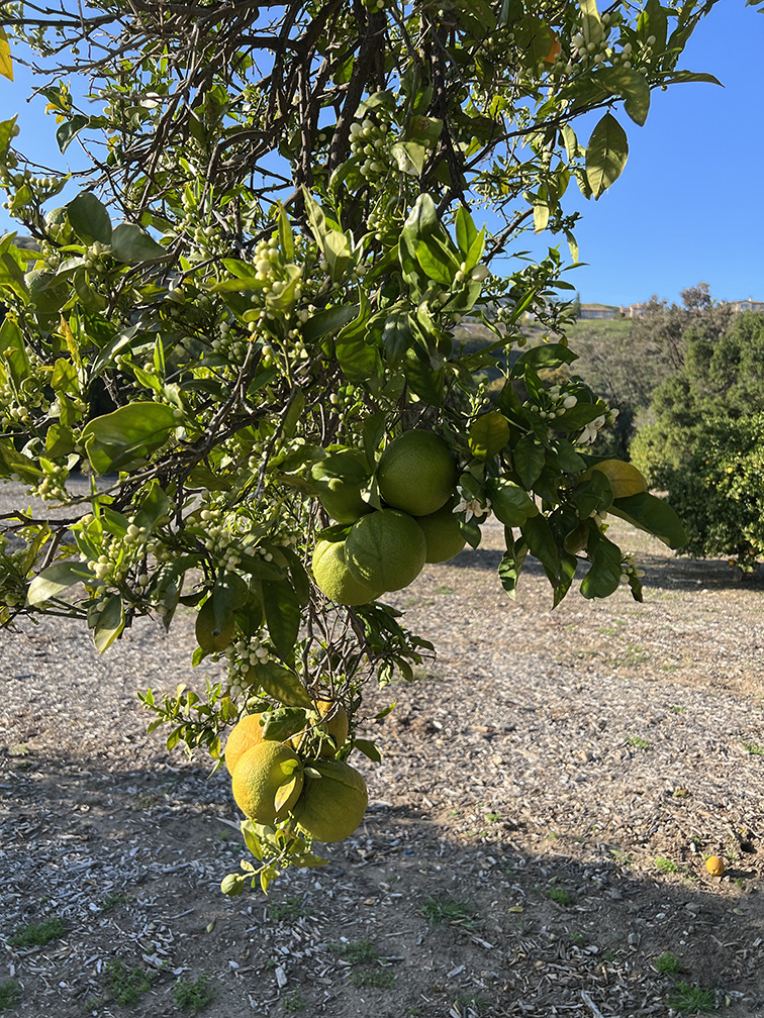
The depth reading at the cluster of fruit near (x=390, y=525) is 95 cm.
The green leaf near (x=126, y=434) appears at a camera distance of 87 cm.
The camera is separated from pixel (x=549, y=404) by 94 cm.
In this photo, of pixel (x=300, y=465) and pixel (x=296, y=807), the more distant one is pixel (x=296, y=807).
